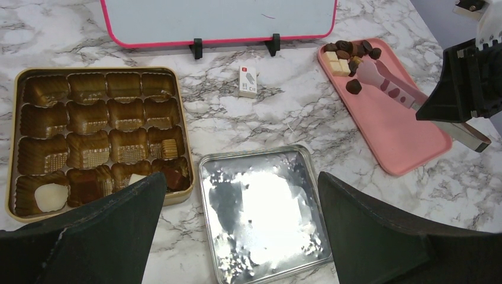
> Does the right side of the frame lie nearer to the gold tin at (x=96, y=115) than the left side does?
No.
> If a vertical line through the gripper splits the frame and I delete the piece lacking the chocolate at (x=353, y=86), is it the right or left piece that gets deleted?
Left.
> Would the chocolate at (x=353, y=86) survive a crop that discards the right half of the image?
No.
